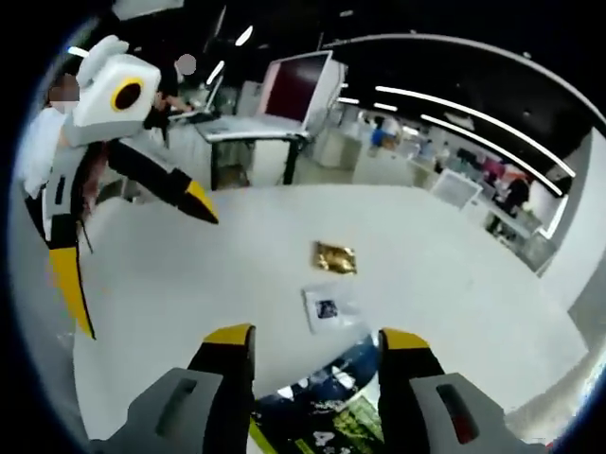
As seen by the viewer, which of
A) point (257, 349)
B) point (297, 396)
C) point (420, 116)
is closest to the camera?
point (297, 396)

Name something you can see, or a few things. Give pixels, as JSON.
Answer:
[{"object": "sachet", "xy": [318, 415]}]

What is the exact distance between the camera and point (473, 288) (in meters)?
0.293

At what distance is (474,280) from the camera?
12.54 inches

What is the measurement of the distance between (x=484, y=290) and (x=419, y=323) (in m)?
0.229

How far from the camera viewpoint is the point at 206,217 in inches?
6.88

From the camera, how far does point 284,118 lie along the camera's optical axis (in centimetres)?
49.6

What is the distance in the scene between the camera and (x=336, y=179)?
2.937 meters

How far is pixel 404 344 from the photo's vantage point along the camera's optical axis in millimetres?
83

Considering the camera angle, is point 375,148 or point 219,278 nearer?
point 219,278

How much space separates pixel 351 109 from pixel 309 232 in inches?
175.78

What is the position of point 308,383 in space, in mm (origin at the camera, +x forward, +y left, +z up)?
(135, 7, -122)

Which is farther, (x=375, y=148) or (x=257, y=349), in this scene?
(x=375, y=148)

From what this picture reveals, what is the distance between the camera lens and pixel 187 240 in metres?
0.247

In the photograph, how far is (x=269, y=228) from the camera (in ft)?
1.048

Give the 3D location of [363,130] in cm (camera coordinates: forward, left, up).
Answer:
(265.9, -70.2, 158.6)

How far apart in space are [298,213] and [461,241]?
1.515 feet

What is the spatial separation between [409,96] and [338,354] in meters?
4.601
